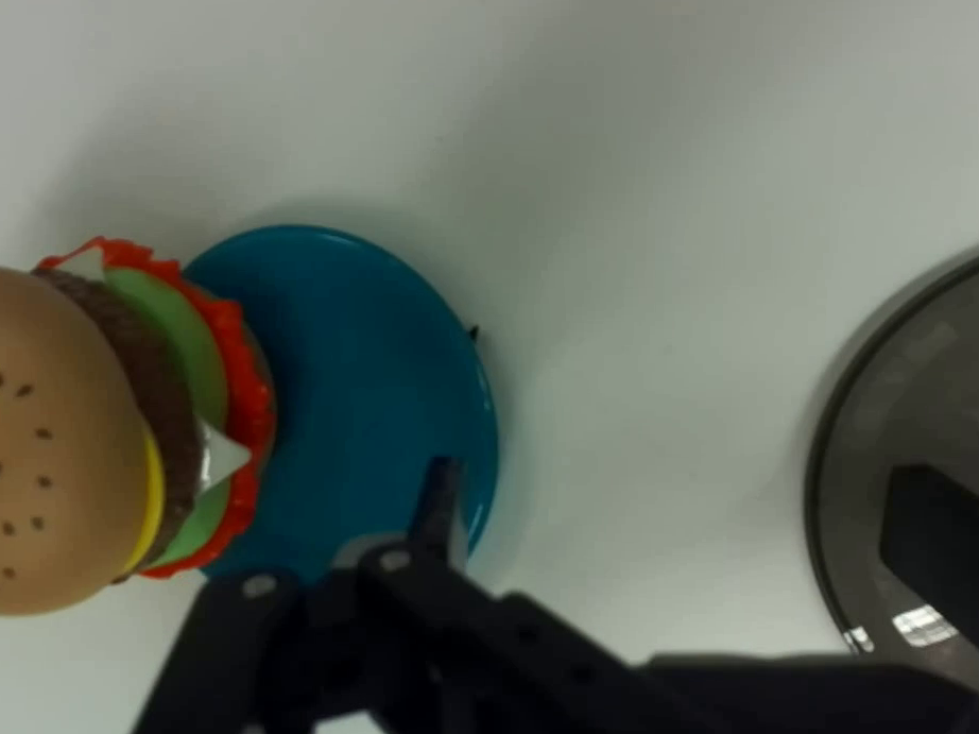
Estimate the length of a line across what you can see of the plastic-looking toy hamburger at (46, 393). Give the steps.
Physical size ≈ 6.2 cm
Opposite edges: (18, 271), (92, 593)
Size in pixels = sqrt((92 - 18)^2 + (593 - 271)^2) = 330 px
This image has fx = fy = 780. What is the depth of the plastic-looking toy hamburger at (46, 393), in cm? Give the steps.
Depth = focal length * physical size / size in pixels = 780 * 6.2 / 330 = 14.7 cm
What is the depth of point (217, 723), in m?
0.084
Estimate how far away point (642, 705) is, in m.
0.079
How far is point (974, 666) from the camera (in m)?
0.168
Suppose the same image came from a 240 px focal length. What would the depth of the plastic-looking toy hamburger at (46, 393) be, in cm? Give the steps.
Depth = focal length * physical size / size in pixels = 240 * 6.2 / 330 = 4.5 cm
